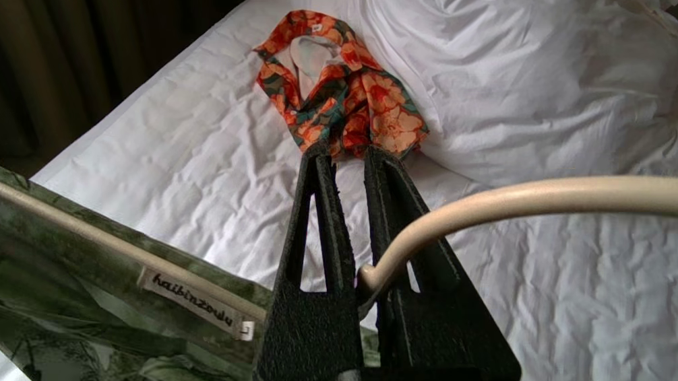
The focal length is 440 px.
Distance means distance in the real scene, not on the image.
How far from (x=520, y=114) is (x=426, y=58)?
7.78 inches

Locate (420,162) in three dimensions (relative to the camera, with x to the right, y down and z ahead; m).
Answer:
(0.162, -0.056, 0.877)

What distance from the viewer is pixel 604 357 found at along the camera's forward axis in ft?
2.25

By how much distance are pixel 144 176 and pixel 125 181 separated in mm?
32

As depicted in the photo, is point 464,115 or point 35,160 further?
point 35,160

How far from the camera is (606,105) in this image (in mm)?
759

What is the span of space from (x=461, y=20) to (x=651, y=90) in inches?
14.22

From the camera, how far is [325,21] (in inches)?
36.34

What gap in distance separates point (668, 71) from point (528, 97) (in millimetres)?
300

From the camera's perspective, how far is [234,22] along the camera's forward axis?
1059 mm

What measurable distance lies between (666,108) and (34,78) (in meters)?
1.60

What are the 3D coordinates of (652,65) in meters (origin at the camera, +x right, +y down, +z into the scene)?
(0.566, -0.226, 0.799)

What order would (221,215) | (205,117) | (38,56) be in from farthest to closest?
1. (38,56)
2. (205,117)
3. (221,215)

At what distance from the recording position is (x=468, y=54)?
2.554 feet

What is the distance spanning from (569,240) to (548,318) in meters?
0.17

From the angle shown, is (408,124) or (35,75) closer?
(408,124)

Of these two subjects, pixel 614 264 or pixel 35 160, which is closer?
pixel 614 264

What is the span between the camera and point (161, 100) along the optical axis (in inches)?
33.92

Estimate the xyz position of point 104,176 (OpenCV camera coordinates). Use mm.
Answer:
(-410, -24, 738)

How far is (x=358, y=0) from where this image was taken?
3.044ft

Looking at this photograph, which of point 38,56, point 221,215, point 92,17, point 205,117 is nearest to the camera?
point 221,215

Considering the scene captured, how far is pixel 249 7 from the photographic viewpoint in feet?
3.65

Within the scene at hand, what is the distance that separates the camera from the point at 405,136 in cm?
79.5
